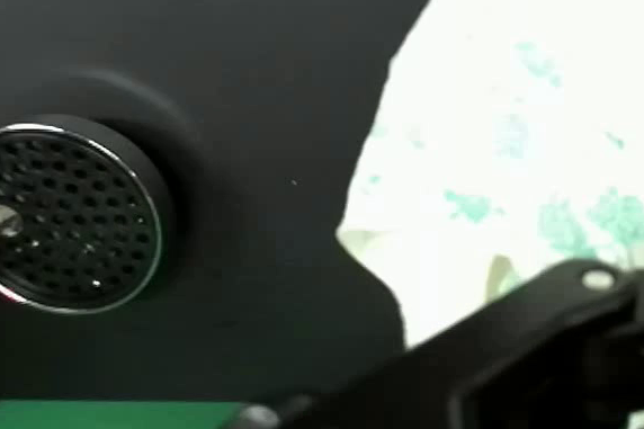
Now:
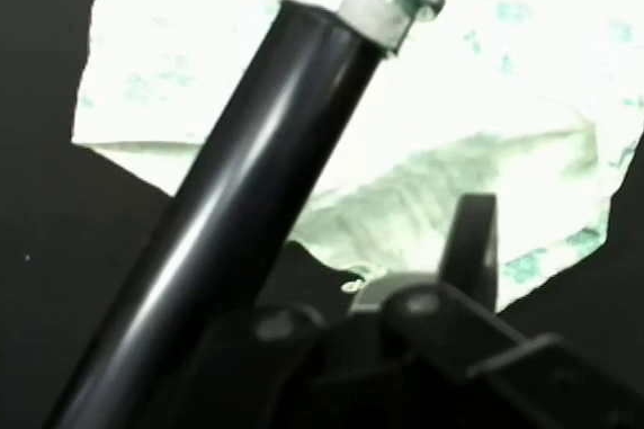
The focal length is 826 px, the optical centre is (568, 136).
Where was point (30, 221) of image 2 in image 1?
[294, 152]
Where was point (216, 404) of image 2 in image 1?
on the gripper
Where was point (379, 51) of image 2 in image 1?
moved
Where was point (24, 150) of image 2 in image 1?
[283, 95]
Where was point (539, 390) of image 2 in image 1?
on the gripper
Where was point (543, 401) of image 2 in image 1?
on the gripper
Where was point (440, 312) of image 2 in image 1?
on the gripper
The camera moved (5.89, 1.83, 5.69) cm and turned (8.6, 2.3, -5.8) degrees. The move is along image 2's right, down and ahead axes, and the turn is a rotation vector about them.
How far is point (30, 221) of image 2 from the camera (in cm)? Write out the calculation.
In image 1: (294, 152)
Lens distortion: small
Corrected for the turn = (294, 152) rotated by (-8.6, -2.3, 5.8) degrees = (247, 248)
Parallax in x = 247 − 30 = 217 px
Pixels from centre = 247 − 568 = -321 px
Depth = (focal length × move right − pixels from centre × move ahead) / parallax = (826 × 5.89 − (-321) × 5.69) / 217 = (4865.14 − (-1826.49)) / 217 = 6691.63 / 217 = 30.8 cm
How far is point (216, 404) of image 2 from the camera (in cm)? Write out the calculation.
In image 1: it moves with the camera, so can't triangulate
Estimated depth ≈ 9.3 cm
